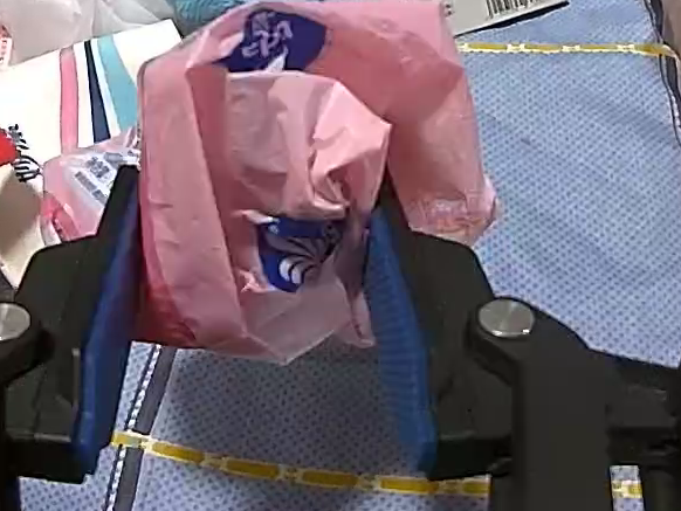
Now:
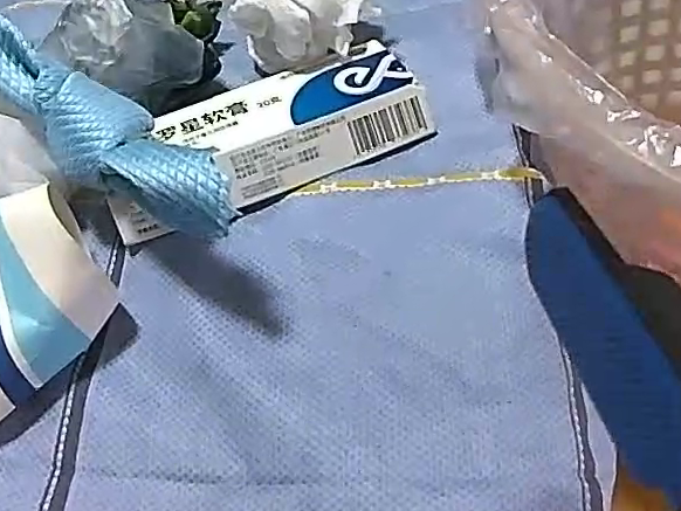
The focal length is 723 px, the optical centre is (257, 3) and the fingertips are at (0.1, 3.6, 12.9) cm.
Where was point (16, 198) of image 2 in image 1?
[134, 36]
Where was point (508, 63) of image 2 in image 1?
out of view
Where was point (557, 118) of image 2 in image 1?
out of view
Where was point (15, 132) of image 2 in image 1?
out of view
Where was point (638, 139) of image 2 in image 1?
out of view
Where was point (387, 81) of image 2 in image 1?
out of view
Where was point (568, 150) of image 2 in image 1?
out of view
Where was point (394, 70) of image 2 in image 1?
out of view
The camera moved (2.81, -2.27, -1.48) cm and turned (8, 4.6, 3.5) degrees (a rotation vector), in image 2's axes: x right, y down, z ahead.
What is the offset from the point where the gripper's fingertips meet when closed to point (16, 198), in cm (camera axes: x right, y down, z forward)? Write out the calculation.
Same point in image 1: (134, 36)
Lens distortion: too large to triangulate
Depth by eye ~ 23.7 cm
Right of the camera ~ -8.4 cm
Down from the camera ~ 6.8 cm
From the fingertips = (right, down, depth) - fingertips = (-8.4, 6.8, 23.7) - (0.1, 3.6, 12.9) = (-8.5, 3.2, 10.8) cm
Would closing now pinch that exact spot? no
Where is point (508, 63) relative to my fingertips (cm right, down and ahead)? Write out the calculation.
Same point in image 1: out of view, so can't triangulate
Depth by eye ~ 25.4 cm
Right of the camera ~ 9.2 cm
Down from the camera ~ 2.2 cm
From the fingertips = (right, down, depth) - fingertips = (9.2, 2.2, 25.4) - (0.1, 3.6, 12.9) = (9.1, -1.4, 12.5) cm
Would closing now pinch that exact spot? no
